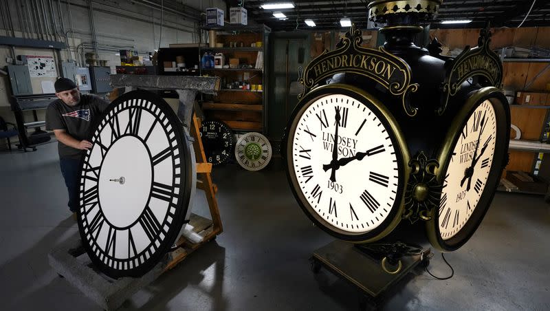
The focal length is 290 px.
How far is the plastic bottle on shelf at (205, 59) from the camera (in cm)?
478.9
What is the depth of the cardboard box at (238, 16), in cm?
452.3
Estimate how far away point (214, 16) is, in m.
4.500
